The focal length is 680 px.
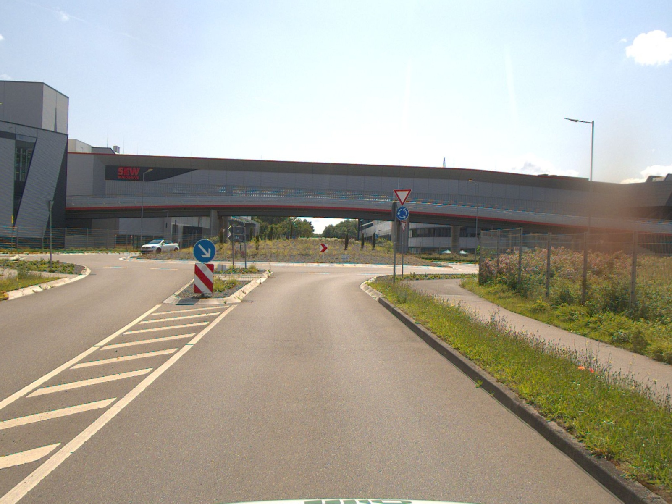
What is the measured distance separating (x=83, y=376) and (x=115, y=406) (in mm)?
1669

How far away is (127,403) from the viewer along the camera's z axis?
6457mm

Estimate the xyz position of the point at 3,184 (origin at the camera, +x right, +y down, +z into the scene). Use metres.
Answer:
(-37.91, -7.36, 76.46)

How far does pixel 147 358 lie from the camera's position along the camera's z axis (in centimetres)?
891

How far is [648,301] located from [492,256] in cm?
1181

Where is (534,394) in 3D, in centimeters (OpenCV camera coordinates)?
(186, 127, 641)

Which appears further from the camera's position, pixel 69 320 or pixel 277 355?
pixel 69 320

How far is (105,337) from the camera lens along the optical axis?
1103 centimetres

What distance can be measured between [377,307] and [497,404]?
10.1 m

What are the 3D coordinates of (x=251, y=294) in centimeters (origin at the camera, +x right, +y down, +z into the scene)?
(-254, 121, 2032)

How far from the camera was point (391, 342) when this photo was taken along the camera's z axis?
10.8 m

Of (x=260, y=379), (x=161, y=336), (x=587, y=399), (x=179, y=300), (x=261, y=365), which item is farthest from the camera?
(x=179, y=300)

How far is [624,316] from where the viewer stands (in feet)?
43.0

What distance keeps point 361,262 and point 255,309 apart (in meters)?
28.8

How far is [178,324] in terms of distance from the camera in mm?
12555

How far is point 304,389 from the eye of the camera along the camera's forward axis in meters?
7.11

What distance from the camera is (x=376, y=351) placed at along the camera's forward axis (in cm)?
996

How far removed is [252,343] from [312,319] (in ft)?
11.3

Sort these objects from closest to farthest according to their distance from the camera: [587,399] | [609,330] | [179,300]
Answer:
[587,399], [609,330], [179,300]

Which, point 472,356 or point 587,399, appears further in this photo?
point 472,356

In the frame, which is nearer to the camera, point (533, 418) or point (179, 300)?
point (533, 418)

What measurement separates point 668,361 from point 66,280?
20.3m

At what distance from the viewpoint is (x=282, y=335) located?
11552 mm
